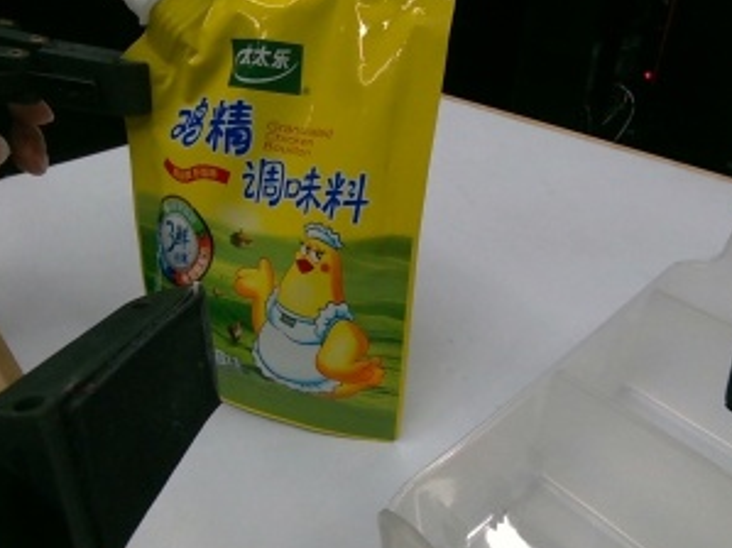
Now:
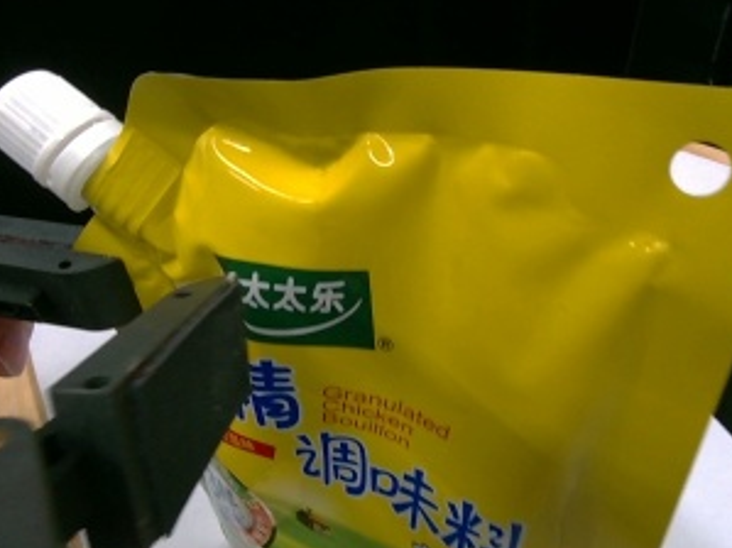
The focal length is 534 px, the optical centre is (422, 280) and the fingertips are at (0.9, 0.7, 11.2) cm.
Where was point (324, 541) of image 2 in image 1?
[246, 254]
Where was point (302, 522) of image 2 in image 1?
[233, 243]
